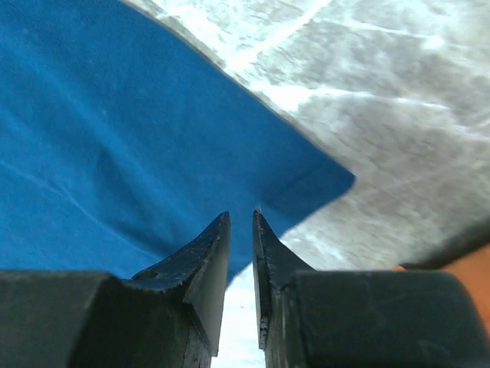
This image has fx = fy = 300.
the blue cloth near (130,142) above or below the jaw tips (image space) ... above
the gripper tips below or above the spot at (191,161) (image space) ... below
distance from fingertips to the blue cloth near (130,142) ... 3 inches
